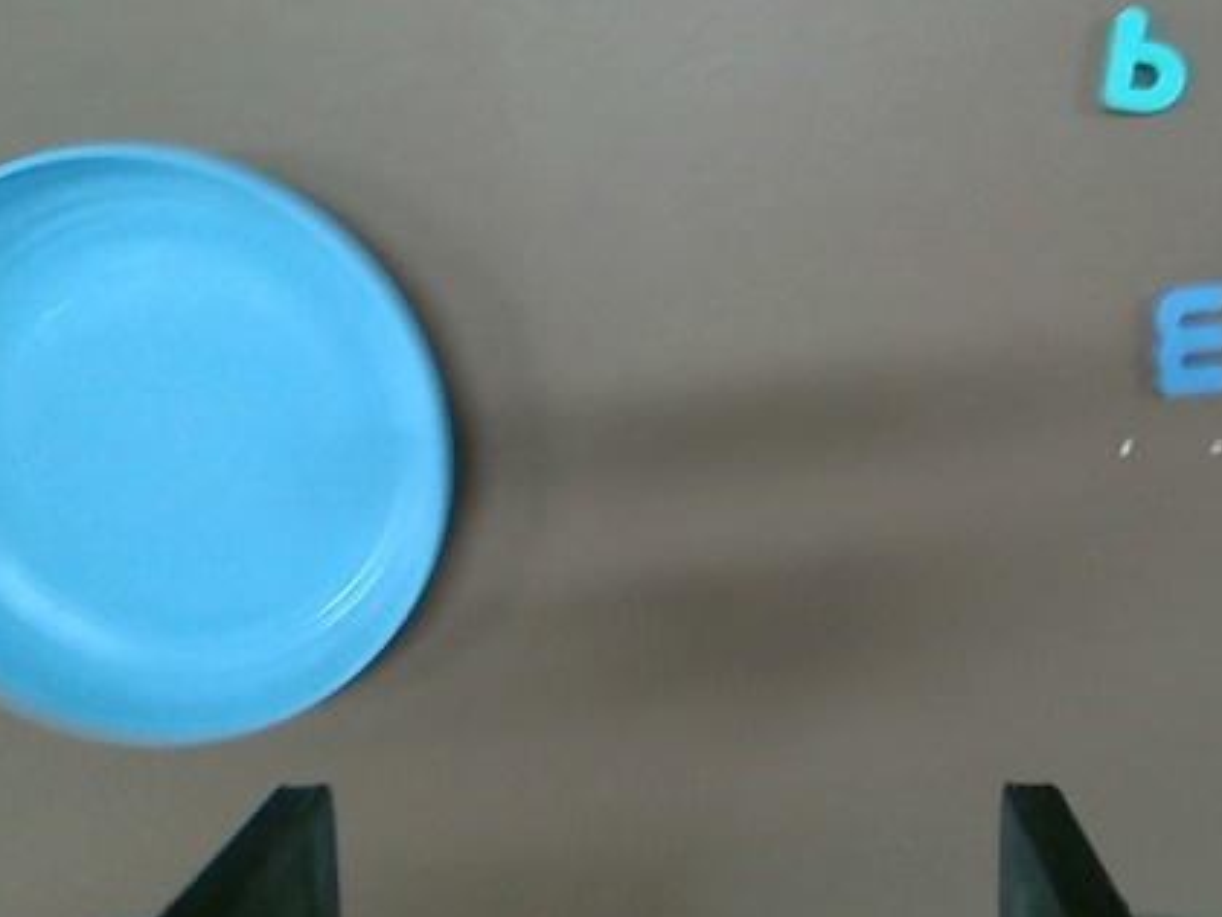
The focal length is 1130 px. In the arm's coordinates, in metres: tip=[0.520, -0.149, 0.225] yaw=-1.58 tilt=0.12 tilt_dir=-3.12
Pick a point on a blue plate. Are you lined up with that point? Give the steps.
Blue plate: at (138, 446)
Spot straight below the gripper: (709, 424)
Gap right in the image ~ -0.193 m
Gap up in the image ~ -0.002 m
Image right, in the arm's axes = (cos(yaw), sin(yaw)) = (cos(-1.58), sin(-1.58)) = (-0.009, -1.000)
Image up, in the arm's axes = (-sin(yaw), cos(yaw)) = (1.000, -0.009)
Move = gap right * image right + gap up * image up = -0.193 * (-0.009, -1.000) + (-0.002) * (1.000, -0.009) = (0.000, 0.193) m
Target = tip + move = (0.520, -0.149) + (0.000, 0.193) = (0.520, 0.044) m
Length of the move = sqrt(0.000**2 + 0.193**2) = 0.193 m
Lined up (within 0.02 m)? 0.193 >= 0.02, so no
